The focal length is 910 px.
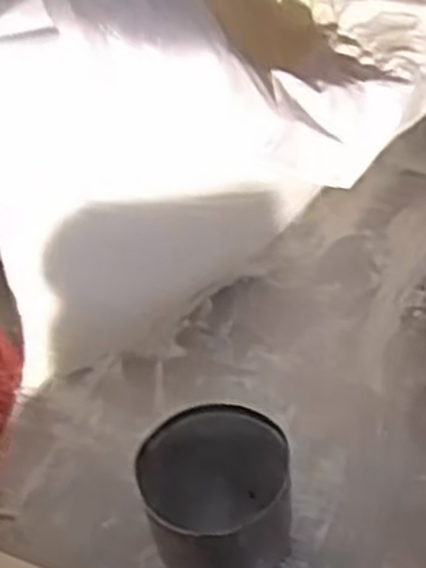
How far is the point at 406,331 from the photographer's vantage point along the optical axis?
2.002 ft

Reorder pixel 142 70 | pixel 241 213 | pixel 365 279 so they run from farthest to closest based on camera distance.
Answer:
pixel 365 279
pixel 241 213
pixel 142 70

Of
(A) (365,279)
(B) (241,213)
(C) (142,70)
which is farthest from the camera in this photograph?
(A) (365,279)

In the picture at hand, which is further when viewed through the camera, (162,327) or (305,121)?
(162,327)

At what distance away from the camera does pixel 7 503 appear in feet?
1.811

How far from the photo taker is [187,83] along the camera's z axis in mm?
499

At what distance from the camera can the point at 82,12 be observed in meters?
0.475

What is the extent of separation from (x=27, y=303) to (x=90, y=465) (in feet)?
0.387

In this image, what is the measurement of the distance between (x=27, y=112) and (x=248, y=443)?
232 mm

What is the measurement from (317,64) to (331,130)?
8.2 cm

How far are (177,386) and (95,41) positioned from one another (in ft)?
0.736

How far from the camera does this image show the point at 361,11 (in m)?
0.613

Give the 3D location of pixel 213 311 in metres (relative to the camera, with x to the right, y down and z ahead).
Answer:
(0.001, 0.020, 0.644)

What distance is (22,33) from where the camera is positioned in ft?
1.695

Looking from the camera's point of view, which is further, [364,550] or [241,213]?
[241,213]

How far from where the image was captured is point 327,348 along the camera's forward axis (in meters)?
0.611

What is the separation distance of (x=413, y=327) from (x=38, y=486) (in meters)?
0.266

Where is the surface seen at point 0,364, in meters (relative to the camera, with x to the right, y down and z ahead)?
(-0.131, 0.051, 0.579)

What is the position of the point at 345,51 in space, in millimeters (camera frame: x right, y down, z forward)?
(87, -151, 593)

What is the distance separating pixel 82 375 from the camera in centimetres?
62.2

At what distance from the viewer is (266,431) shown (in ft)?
1.652

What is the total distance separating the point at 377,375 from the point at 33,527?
0.235m
